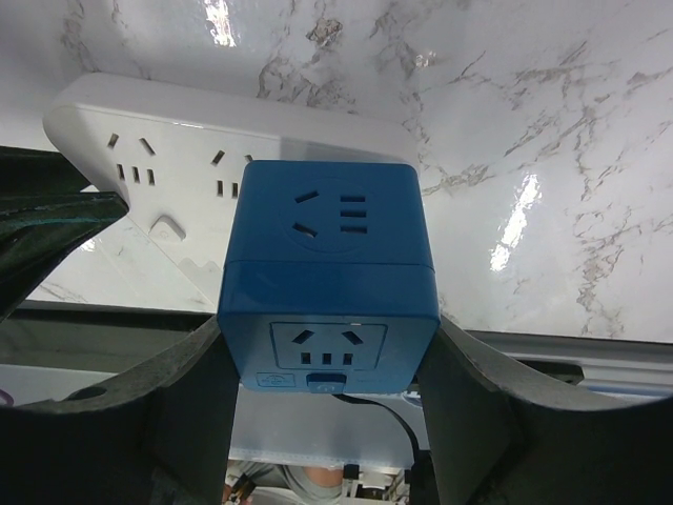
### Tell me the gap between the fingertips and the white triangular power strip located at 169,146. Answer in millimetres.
About 89 mm.

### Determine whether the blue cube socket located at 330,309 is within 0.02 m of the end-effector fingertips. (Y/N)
N.

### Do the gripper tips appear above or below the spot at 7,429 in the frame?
Above.

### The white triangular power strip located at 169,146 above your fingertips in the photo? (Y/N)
Y.

